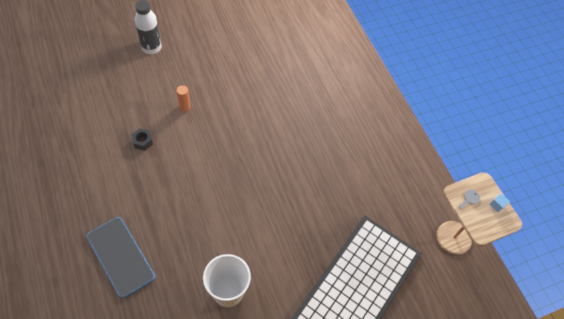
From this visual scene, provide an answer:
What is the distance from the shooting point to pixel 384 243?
3.380ft

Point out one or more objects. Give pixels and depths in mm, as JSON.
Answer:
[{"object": "nut", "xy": [140, 135], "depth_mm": 1122}, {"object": "phone", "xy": [120, 257], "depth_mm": 992}, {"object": "block", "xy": [499, 203], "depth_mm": 916}, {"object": "cylinder", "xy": [183, 98], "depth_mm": 1128}]

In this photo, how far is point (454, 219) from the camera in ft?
3.554

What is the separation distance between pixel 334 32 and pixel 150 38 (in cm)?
43.8

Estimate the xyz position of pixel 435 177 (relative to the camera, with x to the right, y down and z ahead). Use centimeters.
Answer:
(32.4, 3.9, 112.8)

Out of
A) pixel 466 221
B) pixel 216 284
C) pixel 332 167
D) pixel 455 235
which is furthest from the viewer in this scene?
pixel 332 167

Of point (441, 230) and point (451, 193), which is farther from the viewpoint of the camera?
point (441, 230)

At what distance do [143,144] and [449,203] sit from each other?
610mm

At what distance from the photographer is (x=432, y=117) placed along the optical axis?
1.959m

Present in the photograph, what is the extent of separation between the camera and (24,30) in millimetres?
1252

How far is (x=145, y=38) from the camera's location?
1.197 m

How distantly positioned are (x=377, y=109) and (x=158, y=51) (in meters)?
0.522

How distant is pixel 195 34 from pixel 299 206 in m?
0.505

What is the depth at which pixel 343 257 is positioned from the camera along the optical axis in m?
1.011

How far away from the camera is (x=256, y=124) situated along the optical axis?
1.165m

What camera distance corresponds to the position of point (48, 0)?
1.303 m

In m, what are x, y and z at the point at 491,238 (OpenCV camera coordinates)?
(0.354, 0.133, 0.905)

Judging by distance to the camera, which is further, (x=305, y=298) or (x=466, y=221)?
(x=305, y=298)
